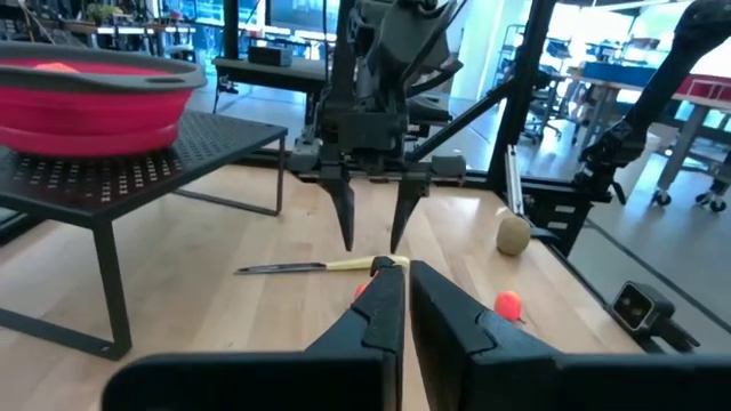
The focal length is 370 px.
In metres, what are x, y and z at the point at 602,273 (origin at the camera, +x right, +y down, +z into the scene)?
(1.511, 0.414, 2.368)

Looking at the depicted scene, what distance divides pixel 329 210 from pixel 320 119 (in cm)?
24.3

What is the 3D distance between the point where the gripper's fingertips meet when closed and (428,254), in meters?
0.435

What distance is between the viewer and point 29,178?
0.283 m

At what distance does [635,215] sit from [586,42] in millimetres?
2326

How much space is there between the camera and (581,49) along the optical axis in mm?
4491

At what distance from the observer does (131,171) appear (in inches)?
12.63

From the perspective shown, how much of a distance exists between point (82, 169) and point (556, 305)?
0.524 m

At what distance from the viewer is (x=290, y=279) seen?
0.438 m

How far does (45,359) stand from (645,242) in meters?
3.546

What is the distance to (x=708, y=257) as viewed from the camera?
109.13 inches

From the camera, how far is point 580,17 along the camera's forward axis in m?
4.366

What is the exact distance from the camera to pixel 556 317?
17.13 inches

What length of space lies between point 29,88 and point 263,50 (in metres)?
1.067

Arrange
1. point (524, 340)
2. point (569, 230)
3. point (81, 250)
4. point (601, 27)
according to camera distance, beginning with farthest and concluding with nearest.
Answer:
point (601, 27) → point (569, 230) → point (81, 250) → point (524, 340)

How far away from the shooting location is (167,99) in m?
0.324

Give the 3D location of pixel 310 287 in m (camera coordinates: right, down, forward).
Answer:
(-0.068, 0.090, 0.429)

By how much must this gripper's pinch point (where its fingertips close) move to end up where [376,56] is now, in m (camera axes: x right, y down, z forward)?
(-0.003, -0.161, 0.234)

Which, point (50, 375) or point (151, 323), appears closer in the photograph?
point (50, 375)

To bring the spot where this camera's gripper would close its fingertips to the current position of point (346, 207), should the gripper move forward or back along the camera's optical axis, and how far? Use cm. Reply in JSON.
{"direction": "forward", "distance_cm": 27.3}

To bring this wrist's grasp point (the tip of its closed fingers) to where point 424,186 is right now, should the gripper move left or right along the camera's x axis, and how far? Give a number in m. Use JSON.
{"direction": "right", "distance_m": 0.046}

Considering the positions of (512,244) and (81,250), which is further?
(512,244)

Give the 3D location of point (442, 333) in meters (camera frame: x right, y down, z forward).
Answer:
(0.014, 0.024, 0.072)

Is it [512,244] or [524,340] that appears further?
[512,244]

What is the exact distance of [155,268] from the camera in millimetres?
421

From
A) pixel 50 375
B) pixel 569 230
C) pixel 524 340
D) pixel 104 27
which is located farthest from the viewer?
pixel 104 27

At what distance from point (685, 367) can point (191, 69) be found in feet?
1.479
